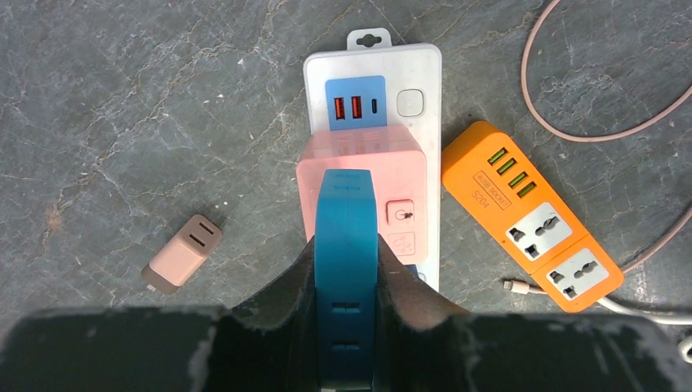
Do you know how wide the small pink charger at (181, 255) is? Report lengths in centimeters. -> 2.5
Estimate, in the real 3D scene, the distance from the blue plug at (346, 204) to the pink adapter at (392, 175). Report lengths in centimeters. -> 6.7
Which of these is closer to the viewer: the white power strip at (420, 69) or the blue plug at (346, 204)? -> blue plug
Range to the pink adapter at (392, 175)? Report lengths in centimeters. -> 15.8
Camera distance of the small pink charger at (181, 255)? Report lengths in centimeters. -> 23.2
